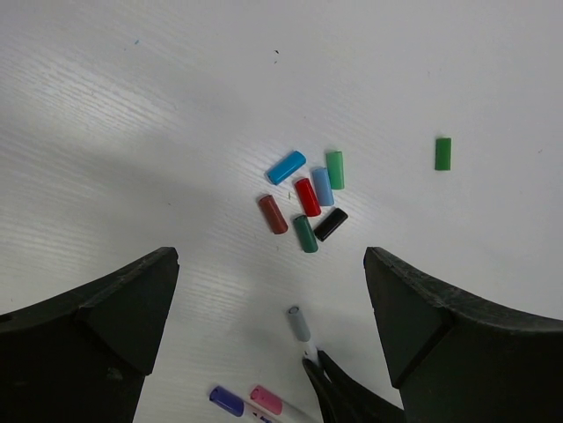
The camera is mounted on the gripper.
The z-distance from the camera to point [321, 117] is 11 in.
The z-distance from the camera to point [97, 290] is 4 in.
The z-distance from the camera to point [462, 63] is 12 in.
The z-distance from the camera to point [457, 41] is 12 in.
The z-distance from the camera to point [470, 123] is 13 in.
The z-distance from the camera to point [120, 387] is 4 in.
